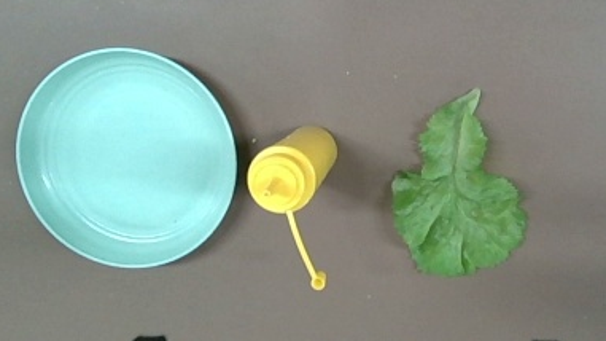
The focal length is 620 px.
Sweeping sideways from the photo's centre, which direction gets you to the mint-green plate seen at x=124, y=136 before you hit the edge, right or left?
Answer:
Left.
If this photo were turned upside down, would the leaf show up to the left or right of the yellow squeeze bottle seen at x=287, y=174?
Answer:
Left.
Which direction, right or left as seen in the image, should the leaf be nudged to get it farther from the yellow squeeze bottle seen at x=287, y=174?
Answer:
Right.
